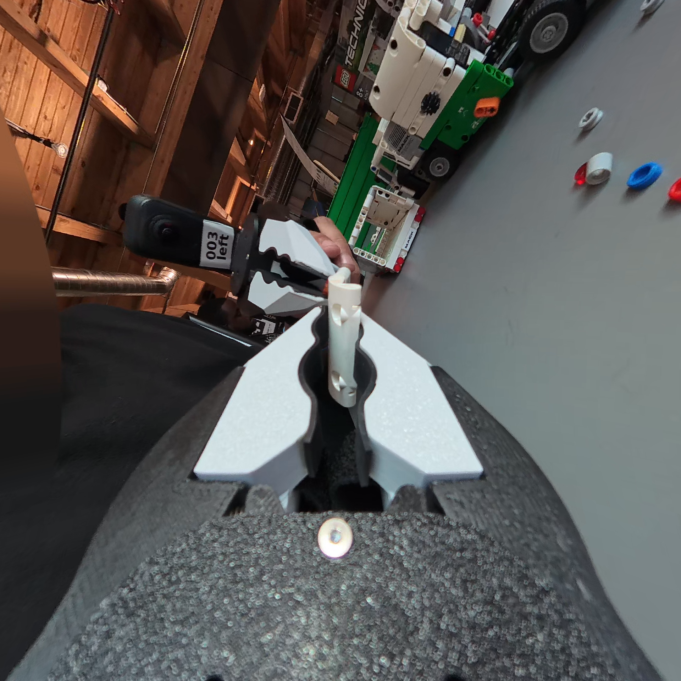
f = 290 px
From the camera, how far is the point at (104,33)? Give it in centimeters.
222.8 centimeters
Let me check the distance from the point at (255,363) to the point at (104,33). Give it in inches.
145.1 inches
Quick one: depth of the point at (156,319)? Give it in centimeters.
34.5 centimeters
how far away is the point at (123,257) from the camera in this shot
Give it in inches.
147.7 inches
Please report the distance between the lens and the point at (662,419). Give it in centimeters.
7.0 centimeters
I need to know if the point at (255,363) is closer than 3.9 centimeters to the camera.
no
